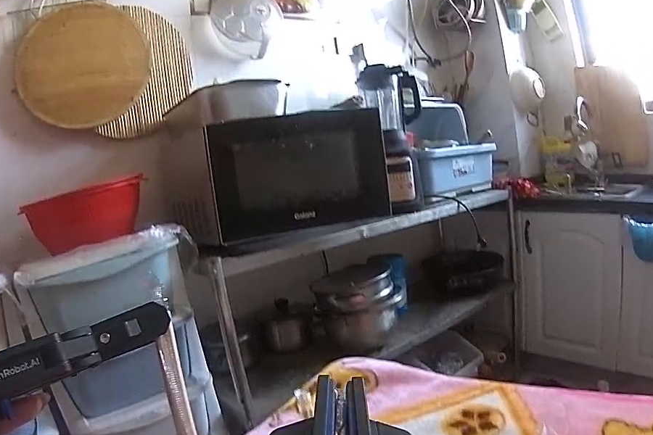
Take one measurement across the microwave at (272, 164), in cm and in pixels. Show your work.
Actual size ≈ 25.1 cm
Endpoints: (266, 116), (282, 233)
Size in pixels = √((282 - 266)² + (233 - 116)²) = 118 px
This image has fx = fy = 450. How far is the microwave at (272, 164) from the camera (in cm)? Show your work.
Depth = focal length × actual size / size in pixels = 450 × 25.1 / 118 = 95.7 cm
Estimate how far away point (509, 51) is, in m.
1.677
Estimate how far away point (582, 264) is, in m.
1.422
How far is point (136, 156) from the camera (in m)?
1.071
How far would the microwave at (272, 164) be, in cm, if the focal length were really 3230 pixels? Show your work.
Depth = focal length × actual size / size in pixels = 3230 × 25.1 / 118 = 687.1 cm
